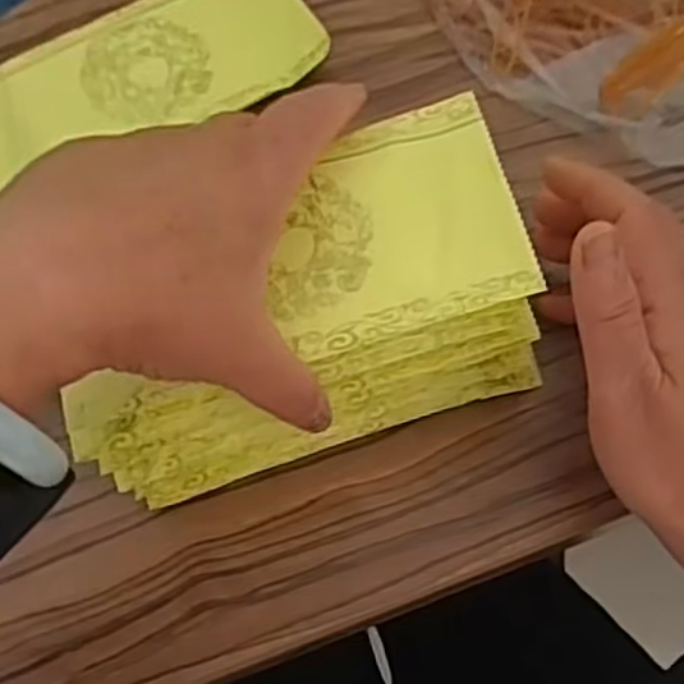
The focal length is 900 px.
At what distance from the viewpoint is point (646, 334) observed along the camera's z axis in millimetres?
314

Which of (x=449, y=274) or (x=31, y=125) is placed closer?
(x=449, y=274)

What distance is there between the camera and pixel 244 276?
0.959ft

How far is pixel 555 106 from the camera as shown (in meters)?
0.452

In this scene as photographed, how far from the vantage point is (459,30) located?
47.7 cm

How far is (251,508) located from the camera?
379mm

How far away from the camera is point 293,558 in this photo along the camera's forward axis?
365mm

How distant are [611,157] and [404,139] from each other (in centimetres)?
13.2

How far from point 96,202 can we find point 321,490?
0.532ft

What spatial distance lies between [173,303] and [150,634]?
0.527 feet

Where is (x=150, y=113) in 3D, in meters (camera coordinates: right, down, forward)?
(-0.088, -0.102, 0.466)

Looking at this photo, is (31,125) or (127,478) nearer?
(127,478)

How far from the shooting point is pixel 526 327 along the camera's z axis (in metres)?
0.353

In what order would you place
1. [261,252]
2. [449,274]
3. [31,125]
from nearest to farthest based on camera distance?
[261,252], [449,274], [31,125]

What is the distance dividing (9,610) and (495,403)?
22.1 centimetres

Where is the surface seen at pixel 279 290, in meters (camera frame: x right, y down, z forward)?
(-0.021, -0.015, 0.333)

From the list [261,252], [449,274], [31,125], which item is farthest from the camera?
[31,125]

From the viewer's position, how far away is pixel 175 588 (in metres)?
0.365

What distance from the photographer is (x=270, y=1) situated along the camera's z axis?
1.573 feet

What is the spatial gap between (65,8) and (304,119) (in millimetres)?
244

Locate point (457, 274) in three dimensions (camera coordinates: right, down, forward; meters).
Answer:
(0.041, -0.022, 0.327)

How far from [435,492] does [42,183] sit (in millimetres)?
187

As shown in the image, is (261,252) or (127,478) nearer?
(261,252)
